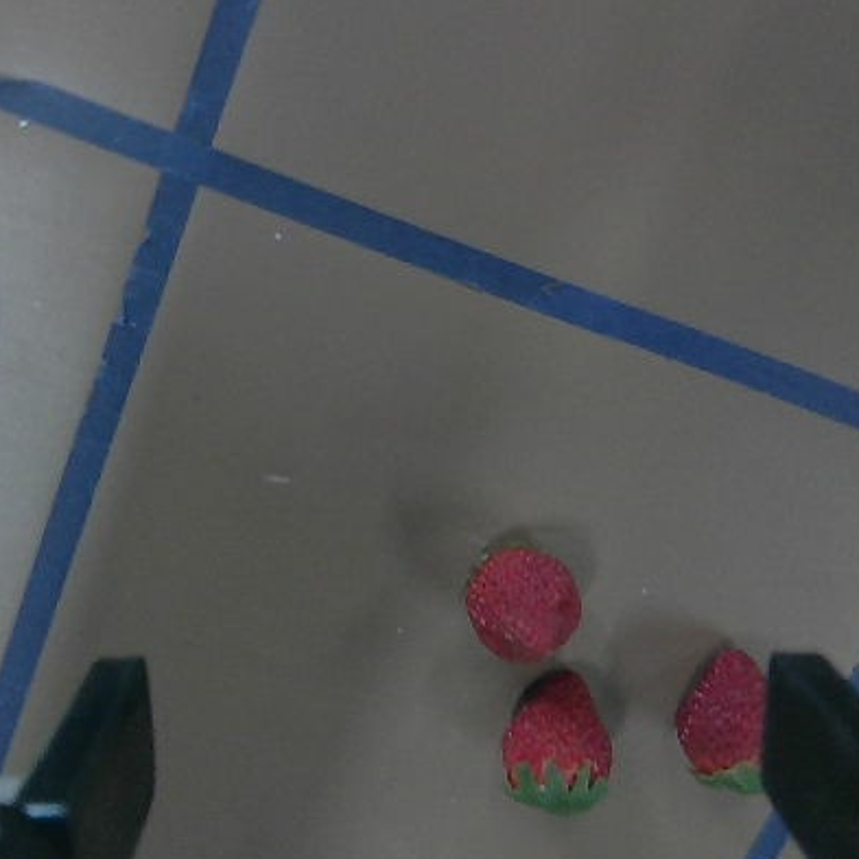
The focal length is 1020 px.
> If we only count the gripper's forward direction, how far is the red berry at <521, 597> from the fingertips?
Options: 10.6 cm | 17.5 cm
10.6 cm
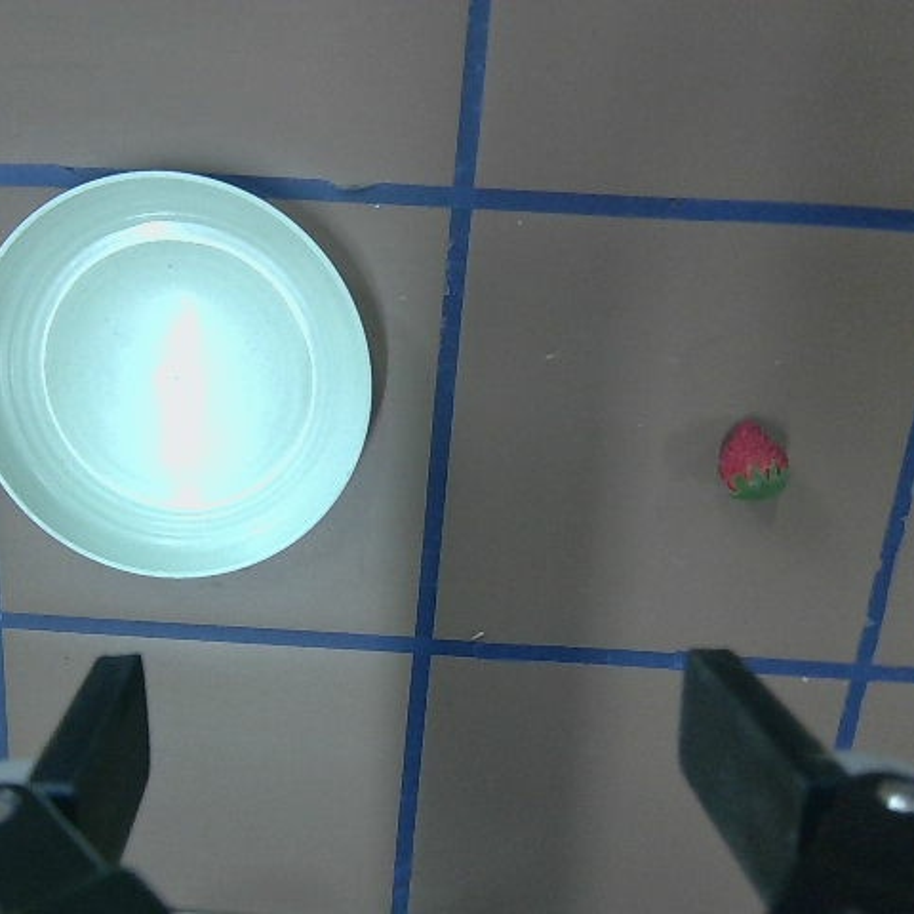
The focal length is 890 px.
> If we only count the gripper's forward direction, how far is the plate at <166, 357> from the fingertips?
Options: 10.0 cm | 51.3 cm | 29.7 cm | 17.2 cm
29.7 cm
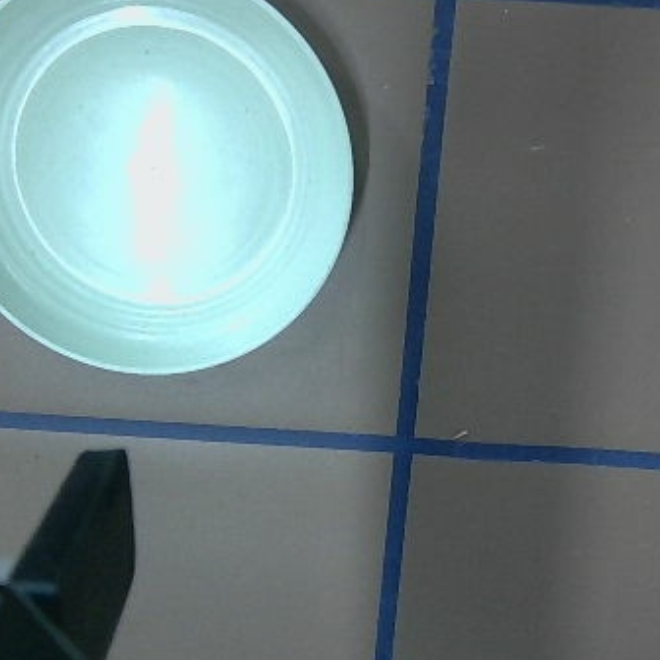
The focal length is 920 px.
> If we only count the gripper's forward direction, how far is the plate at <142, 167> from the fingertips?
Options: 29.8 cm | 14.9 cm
29.8 cm
